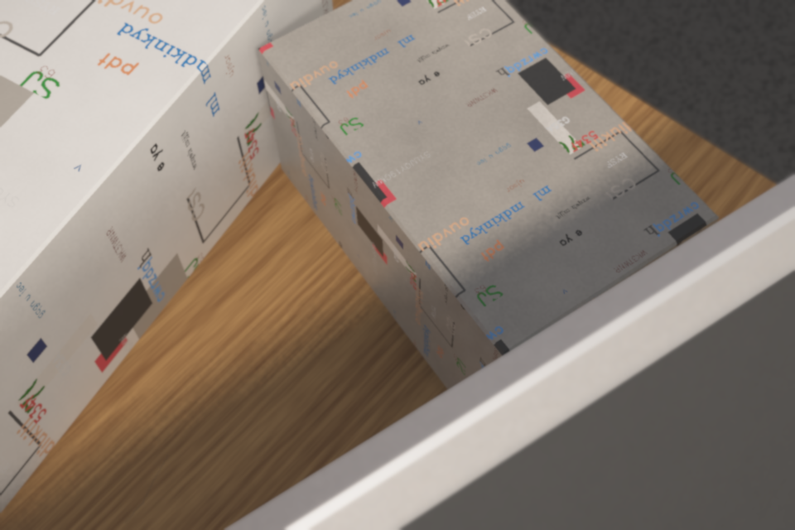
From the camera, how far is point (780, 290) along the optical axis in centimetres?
14.5

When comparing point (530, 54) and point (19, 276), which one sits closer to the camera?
point (19, 276)

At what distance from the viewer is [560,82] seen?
0.29 metres

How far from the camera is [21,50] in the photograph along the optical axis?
28.9 centimetres

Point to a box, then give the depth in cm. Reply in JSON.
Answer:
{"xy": [467, 171], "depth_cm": 27.9}

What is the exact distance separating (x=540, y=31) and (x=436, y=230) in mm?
1027

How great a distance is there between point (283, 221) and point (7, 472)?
117mm

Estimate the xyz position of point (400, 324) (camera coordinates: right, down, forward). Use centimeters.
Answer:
(0.1, 1.9, 32.6)

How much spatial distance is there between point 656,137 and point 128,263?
0.613 ft

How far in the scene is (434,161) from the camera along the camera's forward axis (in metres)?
0.28

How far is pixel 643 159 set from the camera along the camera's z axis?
28.0 cm

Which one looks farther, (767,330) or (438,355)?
(438,355)

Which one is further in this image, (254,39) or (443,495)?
(254,39)

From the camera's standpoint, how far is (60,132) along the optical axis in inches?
10.81

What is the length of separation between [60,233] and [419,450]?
0.16m

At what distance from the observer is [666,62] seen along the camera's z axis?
122.0 cm

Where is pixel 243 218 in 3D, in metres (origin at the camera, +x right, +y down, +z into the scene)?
(-0.052, -0.016, 0.349)

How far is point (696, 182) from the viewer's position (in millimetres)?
353
